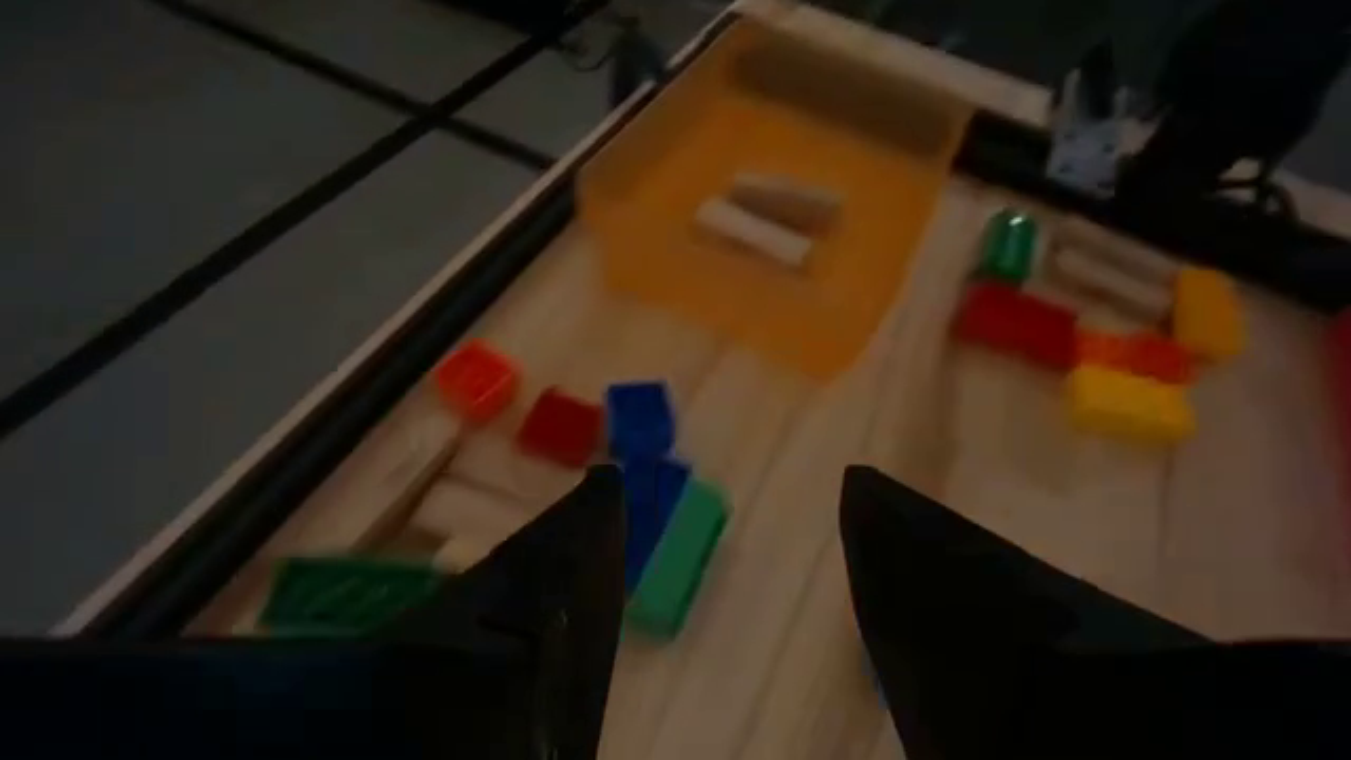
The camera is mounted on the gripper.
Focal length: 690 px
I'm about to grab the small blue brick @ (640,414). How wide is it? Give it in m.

Approx. 0.031m.

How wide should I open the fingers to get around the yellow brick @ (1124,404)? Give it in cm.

Approx. 3.5cm.

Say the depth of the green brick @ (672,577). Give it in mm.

Approx. 284mm.

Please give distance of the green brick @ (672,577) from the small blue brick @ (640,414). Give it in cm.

Approx. 8.8cm.

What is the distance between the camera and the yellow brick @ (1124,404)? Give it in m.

Approx. 0.391m.

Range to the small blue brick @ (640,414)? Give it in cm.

Approx. 34.1cm.

